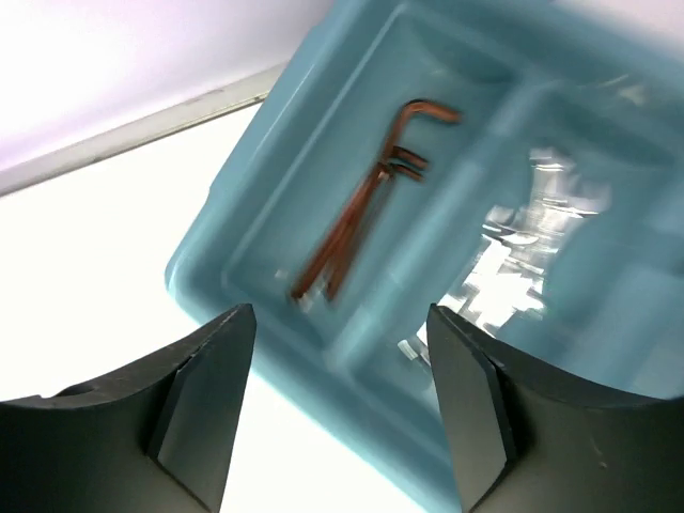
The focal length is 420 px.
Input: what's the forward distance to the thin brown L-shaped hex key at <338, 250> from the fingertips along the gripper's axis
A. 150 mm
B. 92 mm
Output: A
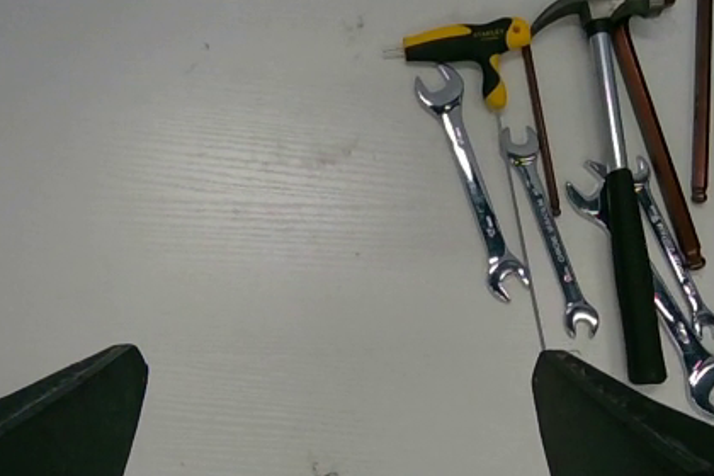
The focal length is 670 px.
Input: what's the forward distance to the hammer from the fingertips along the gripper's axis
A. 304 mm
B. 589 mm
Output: A
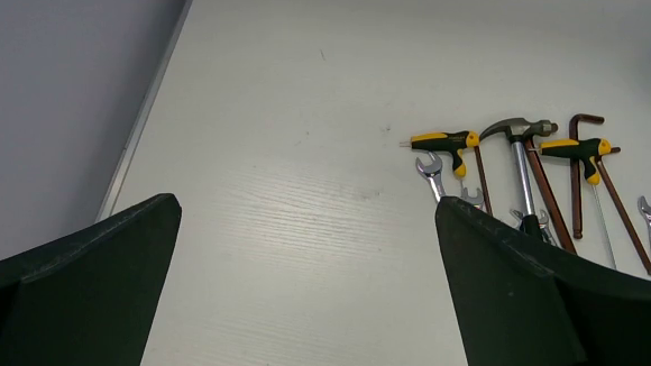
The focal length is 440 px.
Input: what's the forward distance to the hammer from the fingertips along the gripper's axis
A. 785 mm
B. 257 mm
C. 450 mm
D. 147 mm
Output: B
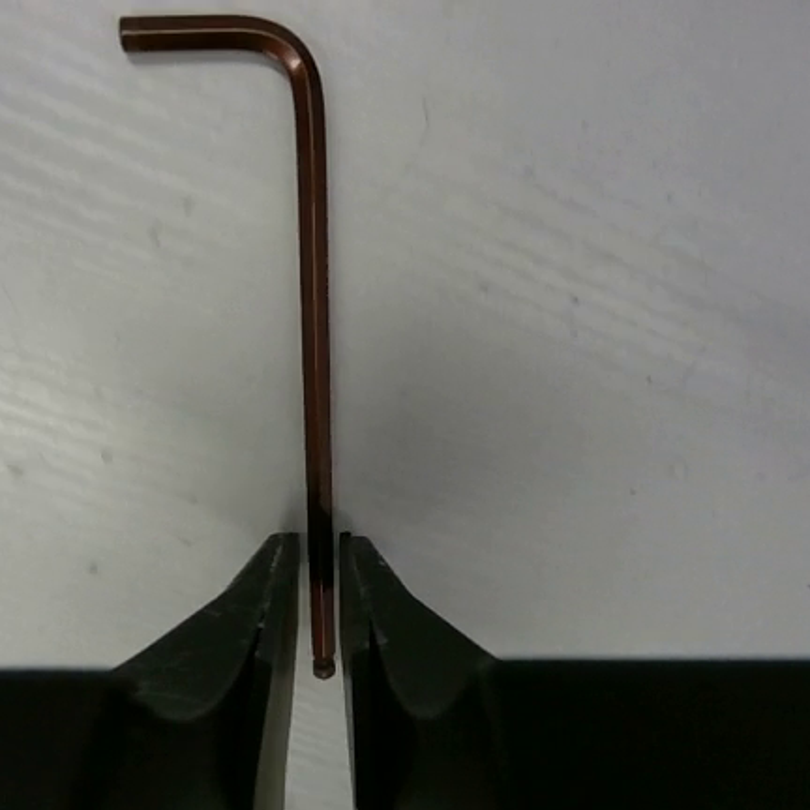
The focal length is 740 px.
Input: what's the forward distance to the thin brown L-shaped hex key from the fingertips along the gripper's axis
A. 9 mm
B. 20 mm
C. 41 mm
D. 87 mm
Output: C
